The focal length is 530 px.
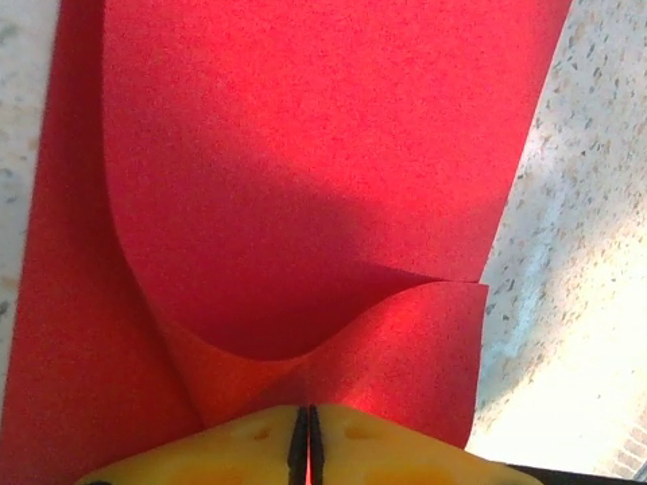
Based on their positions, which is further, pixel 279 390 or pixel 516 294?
pixel 516 294

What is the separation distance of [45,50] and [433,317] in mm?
88

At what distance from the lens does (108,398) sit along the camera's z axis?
6.4 cm

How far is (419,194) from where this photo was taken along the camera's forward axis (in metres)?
0.096

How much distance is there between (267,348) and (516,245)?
0.078 metres

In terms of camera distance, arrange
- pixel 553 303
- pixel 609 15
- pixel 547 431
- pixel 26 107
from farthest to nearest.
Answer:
pixel 547 431
pixel 553 303
pixel 609 15
pixel 26 107

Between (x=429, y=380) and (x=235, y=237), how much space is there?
69mm

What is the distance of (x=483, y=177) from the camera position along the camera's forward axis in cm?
10.9

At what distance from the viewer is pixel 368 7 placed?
0.073 meters

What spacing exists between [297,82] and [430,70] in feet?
0.093

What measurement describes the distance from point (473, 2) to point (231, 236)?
5.7 cm

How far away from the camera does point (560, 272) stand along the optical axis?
161mm

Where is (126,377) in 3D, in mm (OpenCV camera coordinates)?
(-25, 17, 65)

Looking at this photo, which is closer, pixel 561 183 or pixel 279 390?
pixel 279 390

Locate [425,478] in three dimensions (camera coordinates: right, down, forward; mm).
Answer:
(13, 30, 68)

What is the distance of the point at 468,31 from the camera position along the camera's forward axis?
9.0 cm

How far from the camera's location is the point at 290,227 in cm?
7.7

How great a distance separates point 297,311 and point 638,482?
0.265 ft

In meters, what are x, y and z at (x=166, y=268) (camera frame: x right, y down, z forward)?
(-0.020, 0.003, 0.065)

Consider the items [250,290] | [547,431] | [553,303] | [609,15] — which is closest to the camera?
[250,290]

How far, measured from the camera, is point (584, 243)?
0.167m

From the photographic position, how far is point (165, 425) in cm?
7.2

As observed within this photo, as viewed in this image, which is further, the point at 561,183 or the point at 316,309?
the point at 561,183
